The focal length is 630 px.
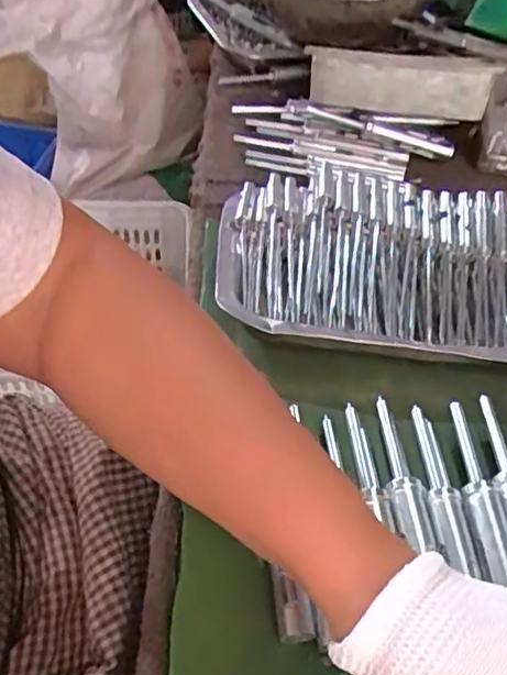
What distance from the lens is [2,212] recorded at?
28.1 centimetres

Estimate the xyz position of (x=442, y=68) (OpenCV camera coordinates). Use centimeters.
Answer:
(16.2, -22.7, 58.9)

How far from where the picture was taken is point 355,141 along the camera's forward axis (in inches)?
24.93

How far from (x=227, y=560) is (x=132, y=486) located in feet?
0.631

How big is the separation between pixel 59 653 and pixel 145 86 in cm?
115.6

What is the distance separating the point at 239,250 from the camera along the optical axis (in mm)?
477

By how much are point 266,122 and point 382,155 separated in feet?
0.384

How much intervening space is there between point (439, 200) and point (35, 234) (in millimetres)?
300

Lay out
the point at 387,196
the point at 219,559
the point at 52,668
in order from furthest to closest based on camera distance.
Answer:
1. the point at 387,196
2. the point at 52,668
3. the point at 219,559

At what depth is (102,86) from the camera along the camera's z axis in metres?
1.244

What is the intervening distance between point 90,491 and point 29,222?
0.794 ft

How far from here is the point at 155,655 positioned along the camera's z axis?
287mm

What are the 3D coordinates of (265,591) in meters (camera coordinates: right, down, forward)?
(0.006, 0.129, 0.303)

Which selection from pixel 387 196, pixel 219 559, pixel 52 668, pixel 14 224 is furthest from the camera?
pixel 387 196

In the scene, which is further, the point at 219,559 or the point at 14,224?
the point at 219,559

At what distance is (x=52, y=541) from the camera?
1.486 ft

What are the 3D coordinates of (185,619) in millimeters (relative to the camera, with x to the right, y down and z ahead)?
(-34, 140, 293)

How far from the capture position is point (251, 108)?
2.152 feet

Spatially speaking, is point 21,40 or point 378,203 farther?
point 21,40

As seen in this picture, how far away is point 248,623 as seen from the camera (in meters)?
0.295

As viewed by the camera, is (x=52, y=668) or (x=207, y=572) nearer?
(x=207, y=572)

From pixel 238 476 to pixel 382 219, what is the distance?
27.3cm

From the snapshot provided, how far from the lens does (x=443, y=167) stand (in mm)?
640
